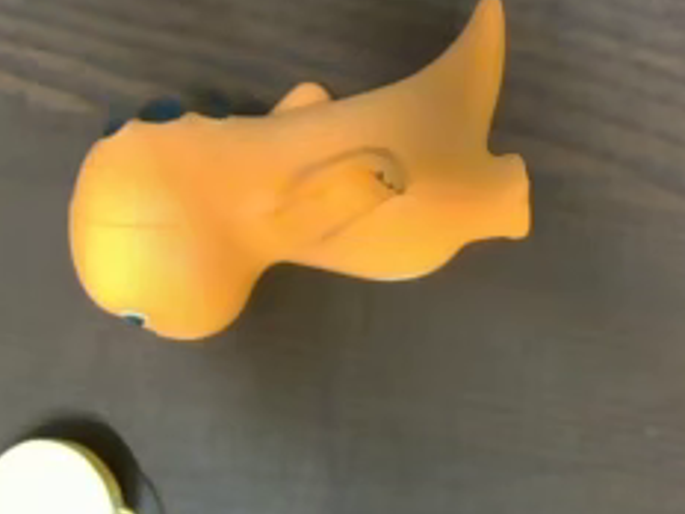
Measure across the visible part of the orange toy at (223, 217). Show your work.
Actual span ≈ 13.1 cm
Opposite edges: (77, 269), (489, 123)
Apparent span = √((489 − 77)² + (269 − 123)²) = 437 px
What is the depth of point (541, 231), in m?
0.34
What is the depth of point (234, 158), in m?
0.27
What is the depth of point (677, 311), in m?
0.34
